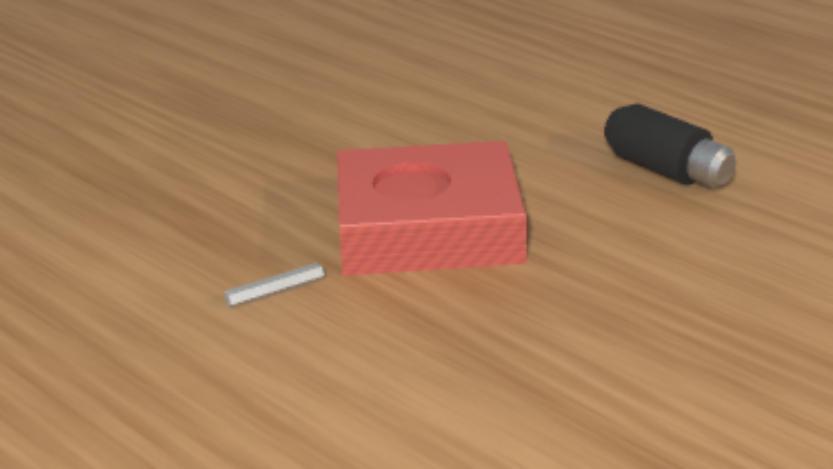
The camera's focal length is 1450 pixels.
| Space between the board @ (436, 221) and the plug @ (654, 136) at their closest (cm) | 4.3 |
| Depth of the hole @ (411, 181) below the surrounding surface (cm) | 0.3 |
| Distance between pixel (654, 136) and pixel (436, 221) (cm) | 10.0 |
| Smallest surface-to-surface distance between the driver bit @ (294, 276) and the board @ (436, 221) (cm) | 0.6 |
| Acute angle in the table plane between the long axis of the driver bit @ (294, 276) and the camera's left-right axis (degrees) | 29 |
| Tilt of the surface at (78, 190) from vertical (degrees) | 90 |
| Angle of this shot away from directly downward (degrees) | 59 |
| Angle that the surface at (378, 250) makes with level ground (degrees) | 90 |
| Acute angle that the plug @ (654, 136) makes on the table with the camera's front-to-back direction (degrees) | 42 |
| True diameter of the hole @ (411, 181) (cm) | 2.7 |
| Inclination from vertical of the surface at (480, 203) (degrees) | 90 |
